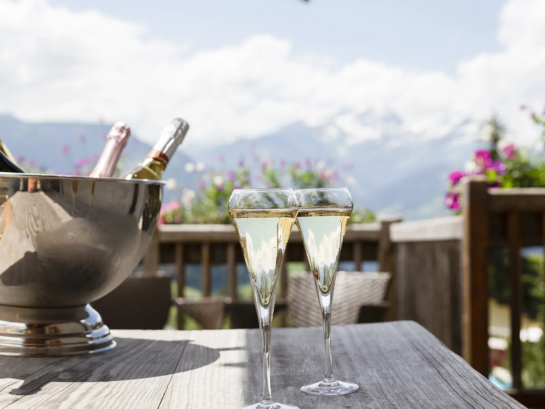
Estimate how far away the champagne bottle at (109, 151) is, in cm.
97.5
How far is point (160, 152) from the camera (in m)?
0.965
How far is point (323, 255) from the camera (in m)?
0.624
